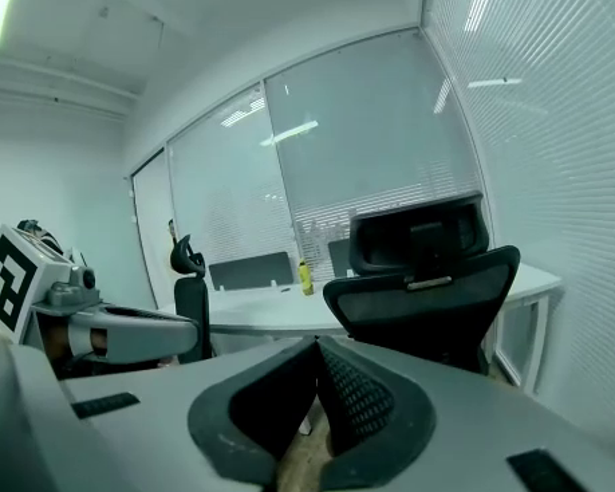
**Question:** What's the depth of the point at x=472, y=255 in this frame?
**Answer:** 37.5 cm

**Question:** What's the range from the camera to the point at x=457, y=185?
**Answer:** 101.8 cm

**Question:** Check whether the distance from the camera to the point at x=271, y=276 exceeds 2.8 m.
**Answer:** No

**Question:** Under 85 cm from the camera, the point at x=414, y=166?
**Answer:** No

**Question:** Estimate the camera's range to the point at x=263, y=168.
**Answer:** 144.4 cm

